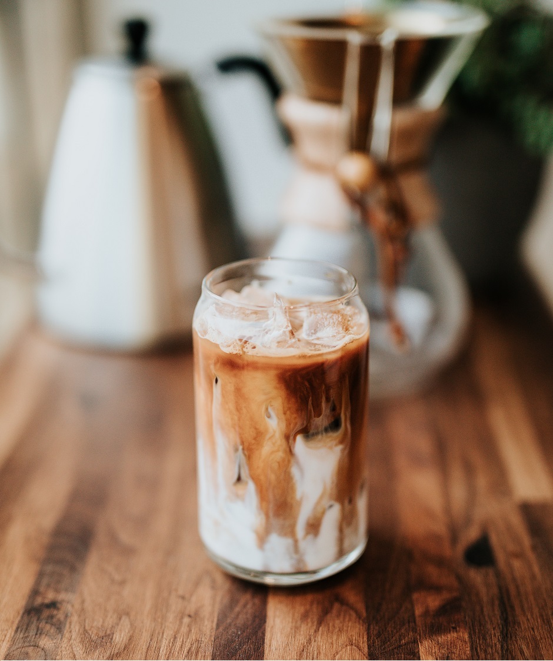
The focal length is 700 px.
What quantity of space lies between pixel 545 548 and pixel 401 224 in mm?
302

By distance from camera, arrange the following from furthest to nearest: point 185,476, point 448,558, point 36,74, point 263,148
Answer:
point 263,148
point 36,74
point 185,476
point 448,558

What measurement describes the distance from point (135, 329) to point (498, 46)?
482 millimetres

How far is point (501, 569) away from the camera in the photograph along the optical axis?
18.4 inches

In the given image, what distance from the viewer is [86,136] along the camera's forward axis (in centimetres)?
72

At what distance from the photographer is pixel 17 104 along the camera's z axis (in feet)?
2.89

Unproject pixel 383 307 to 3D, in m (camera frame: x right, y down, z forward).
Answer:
(0.11, -0.02, 0.73)

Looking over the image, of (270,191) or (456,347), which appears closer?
(456,347)

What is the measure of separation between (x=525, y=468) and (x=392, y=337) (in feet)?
0.60

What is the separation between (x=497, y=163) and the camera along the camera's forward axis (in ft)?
2.59

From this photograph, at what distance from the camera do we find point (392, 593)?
0.45 metres

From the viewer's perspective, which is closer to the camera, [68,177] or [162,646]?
[162,646]

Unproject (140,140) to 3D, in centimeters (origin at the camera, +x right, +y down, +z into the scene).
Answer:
(-14, -19, 71)

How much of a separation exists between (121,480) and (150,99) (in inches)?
15.3

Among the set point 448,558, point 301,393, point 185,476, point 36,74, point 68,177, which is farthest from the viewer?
point 36,74

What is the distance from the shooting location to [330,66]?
0.59m

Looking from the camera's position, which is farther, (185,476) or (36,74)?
(36,74)

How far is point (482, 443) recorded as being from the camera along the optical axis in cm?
62

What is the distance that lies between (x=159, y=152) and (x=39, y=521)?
39cm

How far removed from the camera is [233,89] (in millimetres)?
1068

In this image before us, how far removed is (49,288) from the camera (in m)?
0.76

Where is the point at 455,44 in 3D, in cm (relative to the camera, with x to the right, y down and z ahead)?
(15, -25, 60)

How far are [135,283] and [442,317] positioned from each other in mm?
318
